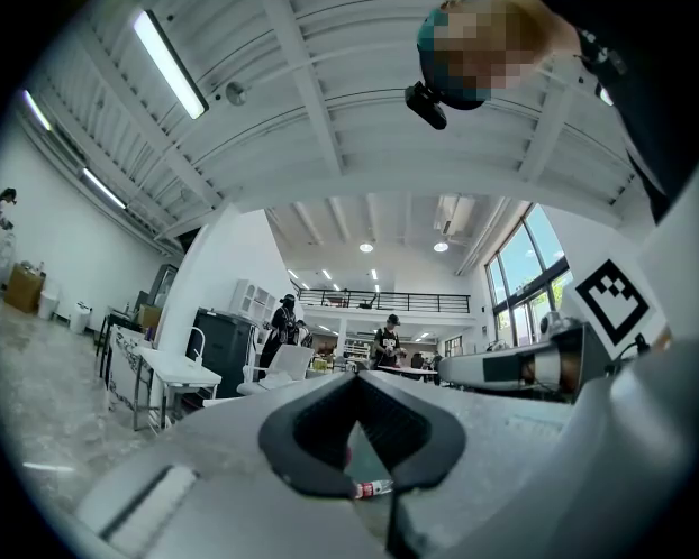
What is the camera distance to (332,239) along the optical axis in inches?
305.99

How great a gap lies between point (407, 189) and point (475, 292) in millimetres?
5777

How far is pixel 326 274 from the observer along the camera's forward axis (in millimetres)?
7511

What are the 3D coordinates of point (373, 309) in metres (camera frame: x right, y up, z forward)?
(0.933, -1.150, 6.429)

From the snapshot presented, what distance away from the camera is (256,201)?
5.798ft

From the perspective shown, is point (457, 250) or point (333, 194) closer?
point (333, 194)

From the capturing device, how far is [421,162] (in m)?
1.283

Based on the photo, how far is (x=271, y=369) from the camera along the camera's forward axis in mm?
1534

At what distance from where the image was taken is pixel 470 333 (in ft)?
17.619

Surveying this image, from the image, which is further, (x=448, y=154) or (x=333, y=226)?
(x=333, y=226)

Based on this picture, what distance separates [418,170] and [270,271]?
3587mm

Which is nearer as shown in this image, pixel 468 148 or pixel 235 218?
pixel 468 148

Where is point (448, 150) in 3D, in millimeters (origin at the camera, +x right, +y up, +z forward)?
(876, 1152, 1176)

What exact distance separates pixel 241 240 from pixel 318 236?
16.041 feet

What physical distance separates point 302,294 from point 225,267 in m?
5.052

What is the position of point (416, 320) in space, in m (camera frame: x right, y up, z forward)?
(2.425, -1.482, 5.809)

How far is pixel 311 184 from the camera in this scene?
1514mm

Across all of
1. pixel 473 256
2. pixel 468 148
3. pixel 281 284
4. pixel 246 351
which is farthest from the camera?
pixel 473 256

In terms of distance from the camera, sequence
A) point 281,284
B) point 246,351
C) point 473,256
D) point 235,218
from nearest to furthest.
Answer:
point 246,351 → point 235,218 → point 281,284 → point 473,256

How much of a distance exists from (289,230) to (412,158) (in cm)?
695.8

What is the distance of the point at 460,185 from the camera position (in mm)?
1232

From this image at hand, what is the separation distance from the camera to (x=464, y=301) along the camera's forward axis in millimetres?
5755

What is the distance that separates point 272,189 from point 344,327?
5.449m
